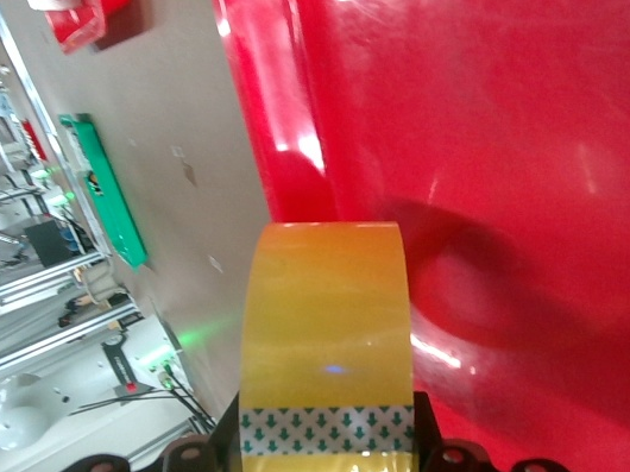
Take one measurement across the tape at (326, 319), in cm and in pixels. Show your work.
True span ≈ 4.8 cm
Opposite edges: (241, 372), (411, 372)
Span in the image = 411 - 241 = 170 px
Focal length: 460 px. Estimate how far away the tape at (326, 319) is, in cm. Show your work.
Distance = focal length · true span / span in the image = 460 · 4.8 / 170 = 13.0 cm
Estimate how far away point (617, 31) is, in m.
0.111
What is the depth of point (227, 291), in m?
0.525
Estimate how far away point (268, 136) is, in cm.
22.7
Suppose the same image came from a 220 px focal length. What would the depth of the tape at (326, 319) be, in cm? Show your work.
Distance = focal length · true span / span in the image = 220 · 4.8 / 170 = 6.2 cm
